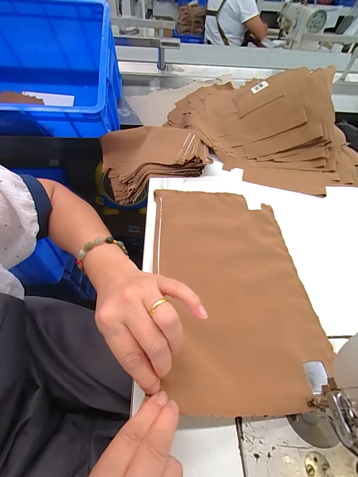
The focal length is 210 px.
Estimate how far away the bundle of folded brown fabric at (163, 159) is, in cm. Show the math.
Edges: (111, 186), (207, 146)
True size ≈ 28.0 cm
Size in the image = √((207 - 111)² + (186 - 146)²) = 104 px
Depth = focal length · true size / size in the image = 210 · 28.0 / 104 = 56.5 cm
